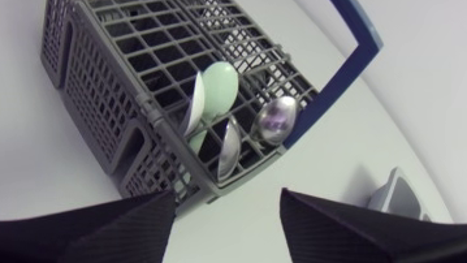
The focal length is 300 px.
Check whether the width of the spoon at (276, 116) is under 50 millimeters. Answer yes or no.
Yes
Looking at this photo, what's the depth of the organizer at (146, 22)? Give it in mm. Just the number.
191
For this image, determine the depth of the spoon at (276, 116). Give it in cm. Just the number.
16.8
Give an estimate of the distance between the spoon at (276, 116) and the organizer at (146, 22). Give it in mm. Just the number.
109
